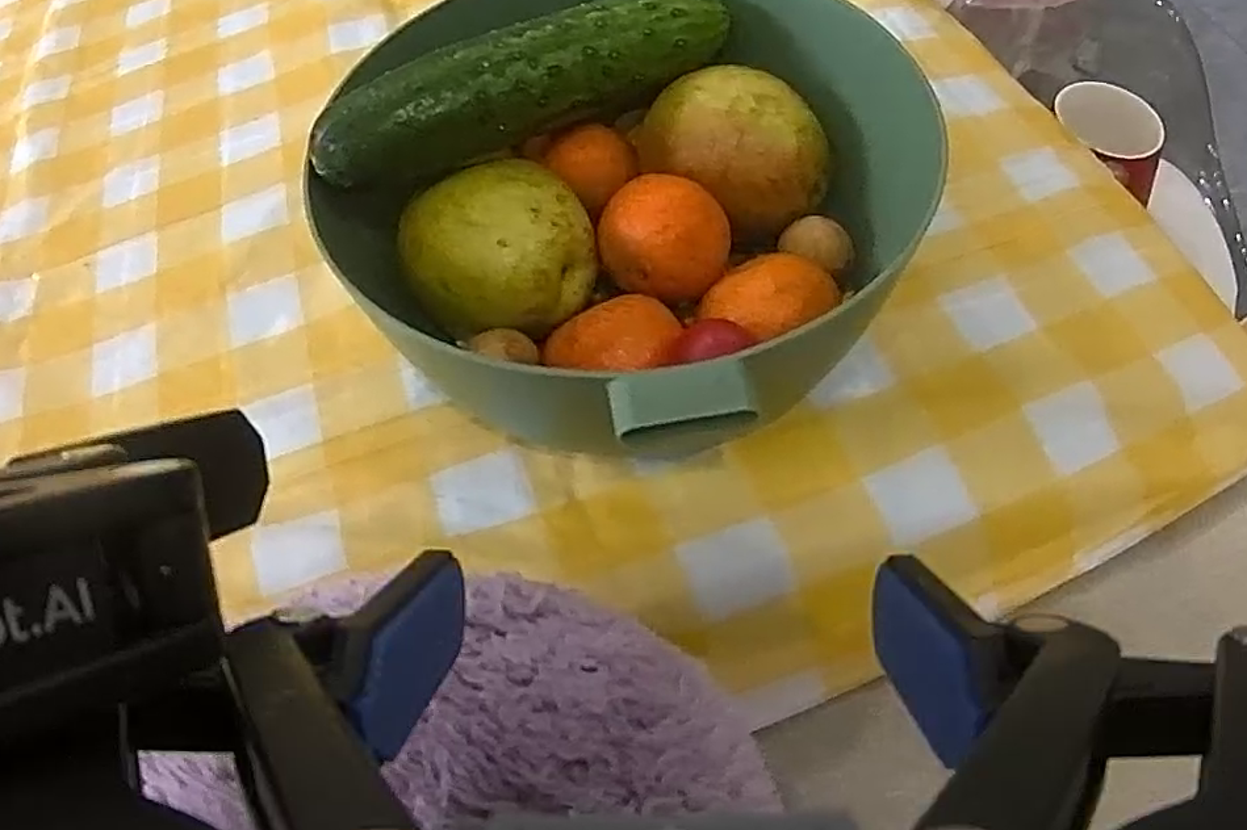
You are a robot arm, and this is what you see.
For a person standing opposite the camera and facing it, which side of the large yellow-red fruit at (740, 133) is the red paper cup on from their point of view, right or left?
left

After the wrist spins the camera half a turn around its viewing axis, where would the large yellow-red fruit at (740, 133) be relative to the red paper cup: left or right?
right

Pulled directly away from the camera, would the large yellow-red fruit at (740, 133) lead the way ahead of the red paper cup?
no

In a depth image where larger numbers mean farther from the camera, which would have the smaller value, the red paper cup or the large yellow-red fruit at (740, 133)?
the large yellow-red fruit

